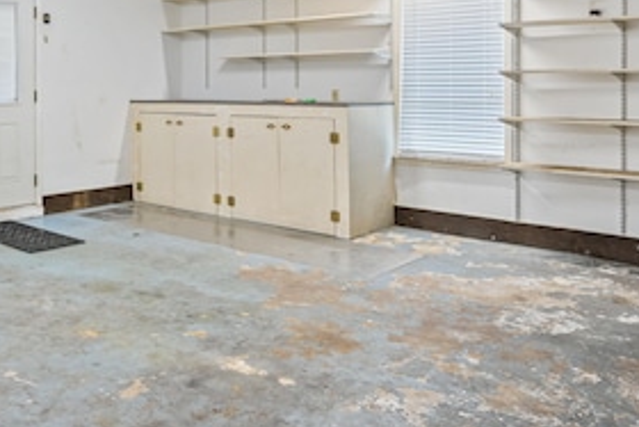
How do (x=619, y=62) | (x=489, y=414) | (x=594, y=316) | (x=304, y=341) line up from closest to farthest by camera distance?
1. (x=489, y=414)
2. (x=304, y=341)
3. (x=594, y=316)
4. (x=619, y=62)

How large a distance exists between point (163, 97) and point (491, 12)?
12.2ft

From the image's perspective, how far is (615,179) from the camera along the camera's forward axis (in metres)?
5.18

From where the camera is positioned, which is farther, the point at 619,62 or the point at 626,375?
the point at 619,62

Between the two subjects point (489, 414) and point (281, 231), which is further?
point (281, 231)

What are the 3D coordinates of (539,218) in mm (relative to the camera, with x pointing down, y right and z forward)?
(-7, 1643, 5549)

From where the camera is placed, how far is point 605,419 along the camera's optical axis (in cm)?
285

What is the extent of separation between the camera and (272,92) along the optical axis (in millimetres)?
6789

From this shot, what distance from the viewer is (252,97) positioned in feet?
22.7

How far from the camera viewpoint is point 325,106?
5.53m

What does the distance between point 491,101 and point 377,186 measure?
3.78ft

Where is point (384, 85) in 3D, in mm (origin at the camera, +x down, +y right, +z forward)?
(-1176, 564, 6127)

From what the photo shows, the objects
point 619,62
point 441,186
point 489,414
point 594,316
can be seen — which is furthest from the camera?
point 441,186

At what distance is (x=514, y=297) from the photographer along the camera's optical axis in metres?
4.27

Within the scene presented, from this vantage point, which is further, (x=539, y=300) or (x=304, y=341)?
(x=539, y=300)

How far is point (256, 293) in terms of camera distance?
13.5 ft

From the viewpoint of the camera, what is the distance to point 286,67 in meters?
6.68

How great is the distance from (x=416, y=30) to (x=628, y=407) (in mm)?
3743

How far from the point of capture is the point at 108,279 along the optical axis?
4.26 metres

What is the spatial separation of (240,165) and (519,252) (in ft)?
7.87

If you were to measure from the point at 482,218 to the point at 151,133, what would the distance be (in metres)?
3.31

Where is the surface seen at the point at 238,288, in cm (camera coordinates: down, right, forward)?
(45, -52, 419)

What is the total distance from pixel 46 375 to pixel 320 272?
2116 mm
